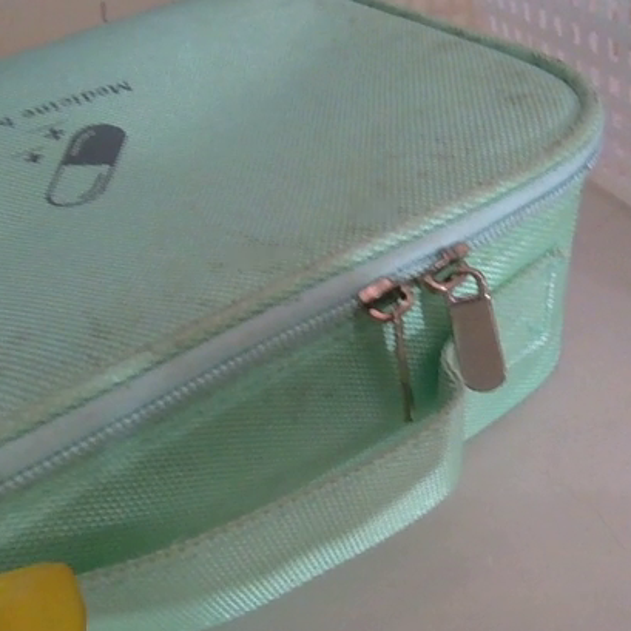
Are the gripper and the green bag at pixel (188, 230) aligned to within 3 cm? no
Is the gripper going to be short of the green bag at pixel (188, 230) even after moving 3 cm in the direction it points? yes
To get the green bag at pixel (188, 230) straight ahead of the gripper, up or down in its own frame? up
